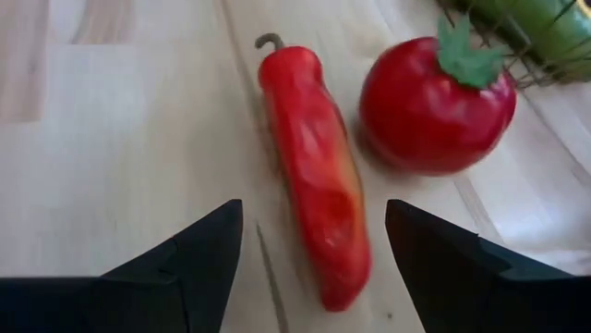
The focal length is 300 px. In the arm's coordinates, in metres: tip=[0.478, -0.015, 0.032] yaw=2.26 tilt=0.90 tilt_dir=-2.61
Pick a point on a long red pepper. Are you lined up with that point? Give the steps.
Long red pepper: pixel (305, 115)
Going straight down, the gripper lands at: (315, 223)
Offset right in the picture ≈ -0.007 m
Offset up in the picture ≈ 0.046 m
Picture right, in the arm's axes = (cos(yaw), sin(yaw)) = (cos(2.26), sin(2.26)) = (-0.636, 0.772)
Picture up, in the arm's axes = (-sin(yaw), cos(yaw)) = (-0.772, -0.636)
Move = offset right × picture right + offset up × picture up = -0.007 × (-0.636, 0.772) + 0.046 × (-0.772, -0.636) = (-0.031, -0.035) m
Goal = tip + move = (0.478, -0.015) + (-0.031, -0.035) = (0.447, -0.050) m
Length of the move = √((-0.031)² + (-0.035)²) = 0.047 m
Lined up (within 0.02 m)? 0.047 ≥ 0.02, so no
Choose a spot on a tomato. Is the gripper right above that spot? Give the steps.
Tomato: pixel (436, 120)
Going straight down, the gripper lands at: (315, 223)
Offset right in the picture ≈ 0.047 m
Offset up in the picture ≈ 0.039 m
Picture right, in the arm's axes = (cos(yaw), sin(yaw)) = (cos(2.26), sin(2.26)) = (-0.636, 0.772)
Picture up, in the arm's axes = (-sin(yaw), cos(yaw)) = (-0.772, -0.636)
Move = offset right × picture right + offset up × picture up = 0.047 × (-0.636, 0.772) + 0.039 × (-0.772, -0.636) = (-0.060, 0.011) m
Goal = tip + move = (0.478, -0.015) + (-0.060, 0.011) = (0.418, -0.004) m
Length of the move = √((-0.060)² + 0.011²) = 0.061 m
Lined up (within 0.02 m)? 0.061 ≥ 0.02, so no
